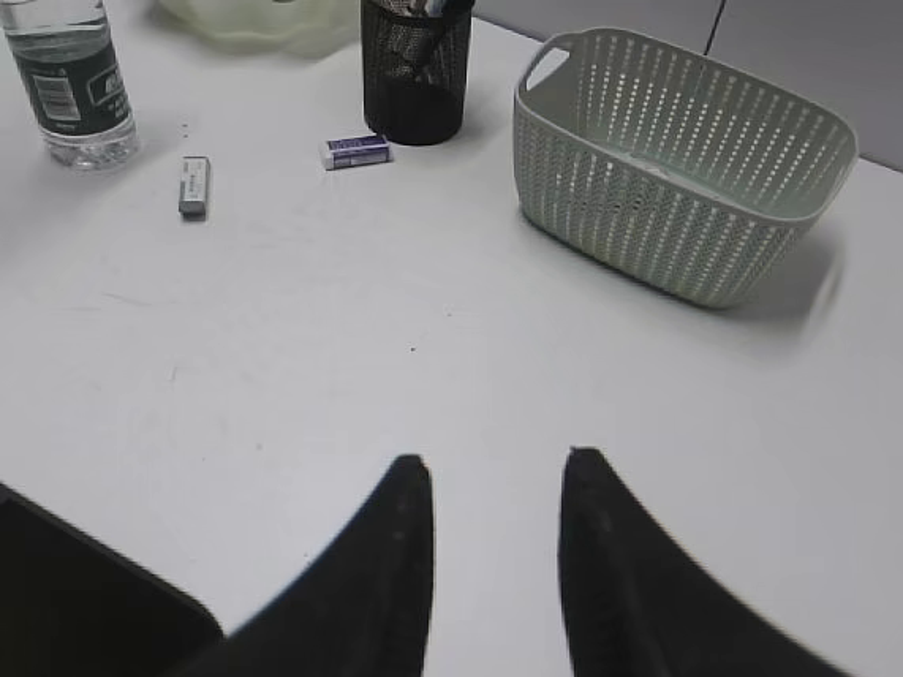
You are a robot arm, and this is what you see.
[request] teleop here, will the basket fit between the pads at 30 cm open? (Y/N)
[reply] Y
